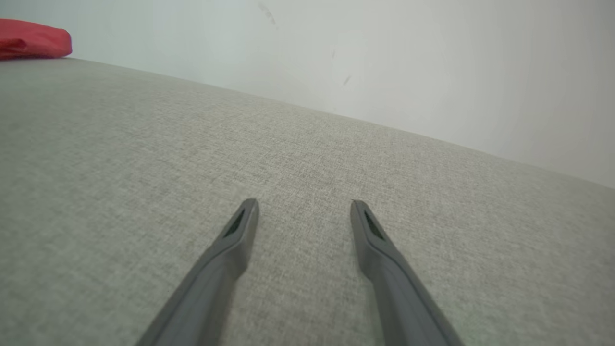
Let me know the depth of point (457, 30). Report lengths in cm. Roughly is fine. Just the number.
33

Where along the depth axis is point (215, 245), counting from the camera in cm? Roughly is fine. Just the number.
8

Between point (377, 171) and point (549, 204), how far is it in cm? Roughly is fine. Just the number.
11

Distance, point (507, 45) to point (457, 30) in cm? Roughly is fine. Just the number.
7

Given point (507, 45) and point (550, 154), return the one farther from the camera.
point (550, 154)

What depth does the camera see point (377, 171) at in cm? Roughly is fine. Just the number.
15

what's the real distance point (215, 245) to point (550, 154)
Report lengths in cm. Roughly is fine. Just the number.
54

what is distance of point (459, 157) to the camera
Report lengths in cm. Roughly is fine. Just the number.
18

